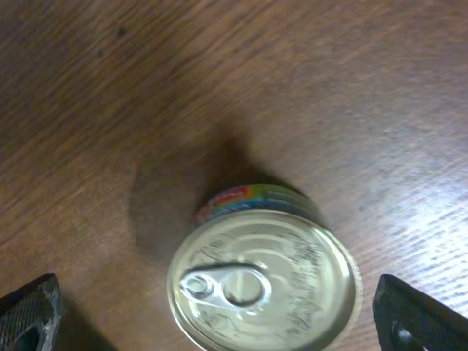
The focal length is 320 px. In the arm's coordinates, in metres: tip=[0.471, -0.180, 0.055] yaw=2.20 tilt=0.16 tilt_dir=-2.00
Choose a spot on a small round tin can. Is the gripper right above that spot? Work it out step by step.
Small round tin can: at (265, 283)
Spot straight below the gripper: (226, 241)
Error right in the image ~ 0.016 m
Error up in the image ~ -0.019 m
Image right, in the arm's axes = (cos(yaw), sin(yaw)) = (cos(2.20), sin(2.20)) = (-0.589, 0.808)
Image up, in the arm's axes = (-sin(yaw), cos(yaw)) = (-0.808, -0.589)
Move = error right * image right + error up * image up = 0.016 * (-0.589, 0.808) + (-0.019) * (-0.808, -0.589) = (0.006, 0.024) m
Goal = tip + move = (0.471, -0.180) + (0.006, 0.024) = (0.477, -0.156) m
Distance to move = sqrt(0.006**2 + 0.024**2) = 0.025 m
Lined up (within 0.02 m)? 0.025 >= 0.02, so no
